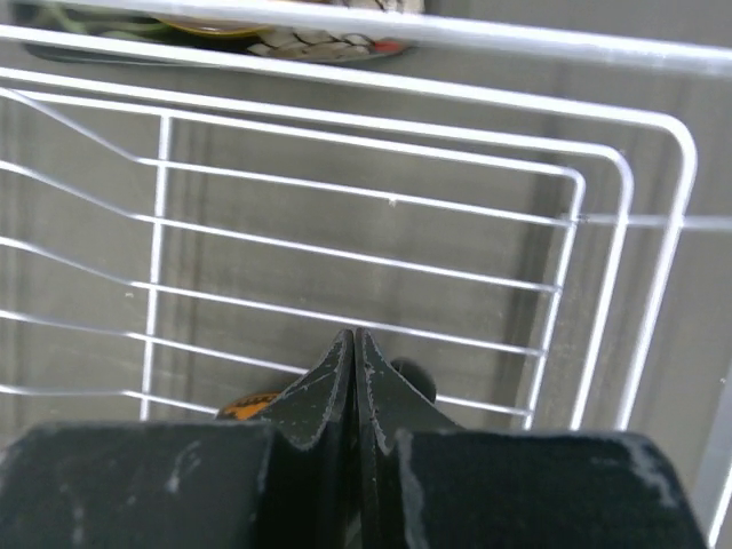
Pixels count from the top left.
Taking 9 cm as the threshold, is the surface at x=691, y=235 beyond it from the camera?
Yep
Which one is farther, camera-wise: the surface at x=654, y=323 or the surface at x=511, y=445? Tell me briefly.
the surface at x=654, y=323
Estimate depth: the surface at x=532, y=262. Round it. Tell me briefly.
Estimated at 22 cm.
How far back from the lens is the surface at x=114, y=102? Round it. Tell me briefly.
About 23 cm from the camera.
